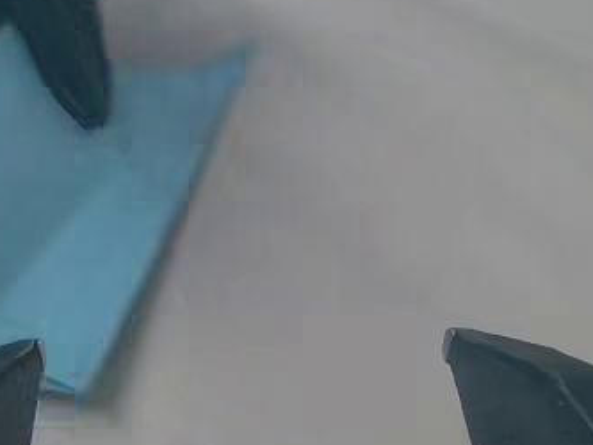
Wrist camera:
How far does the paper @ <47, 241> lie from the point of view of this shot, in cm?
The depth is 18.7 centimeters.

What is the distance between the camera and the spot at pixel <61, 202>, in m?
Estimated at 0.193 meters.

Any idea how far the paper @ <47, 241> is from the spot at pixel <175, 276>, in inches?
My estimate is 1.6 inches.

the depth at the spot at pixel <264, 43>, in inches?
I'd say 9.3 inches.

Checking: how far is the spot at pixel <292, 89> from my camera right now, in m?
Looks like 0.221 meters.

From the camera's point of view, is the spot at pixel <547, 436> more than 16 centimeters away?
No.

